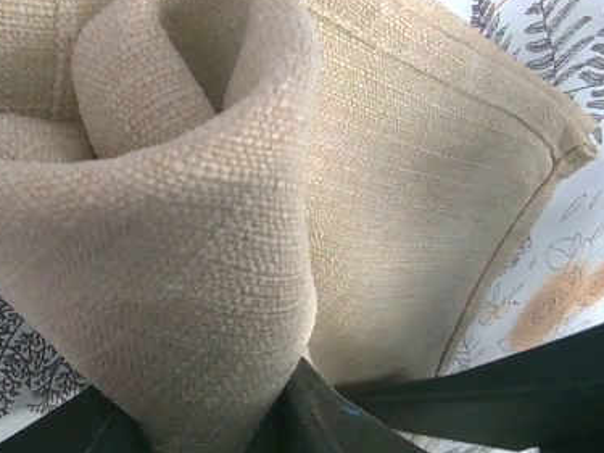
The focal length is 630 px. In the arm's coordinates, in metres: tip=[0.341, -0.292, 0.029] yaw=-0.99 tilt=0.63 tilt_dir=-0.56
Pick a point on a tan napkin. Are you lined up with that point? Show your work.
Tan napkin: at (210, 144)
Spot straight below the gripper: (192, 332)
Gap right in the picture ~ -0.018 m (as if seen from straight overhead; perspective puts the point's pixel right of the landing spot)
Gap up in the picture ~ 0.068 m
Picture right, in the arm's axes = (cos(yaw), sin(yaw)) = (cos(-0.99), sin(-0.99)) = (0.549, -0.836)
Picture up, in the arm's axes = (-sin(yaw), cos(yaw)) = (0.836, 0.549)
Move = gap right * picture right + gap up * picture up = -0.018 * (0.549, -0.836) + 0.068 * (0.836, 0.549) = (0.047, 0.052) m
Goal = tip + move = (0.341, -0.292) + (0.047, 0.052) = (0.388, -0.240) m
Distance to move = sqrt(0.047**2 + 0.052**2) = 0.070 m
Lined up (within 0.02 m)? 0.070 >= 0.02, so no
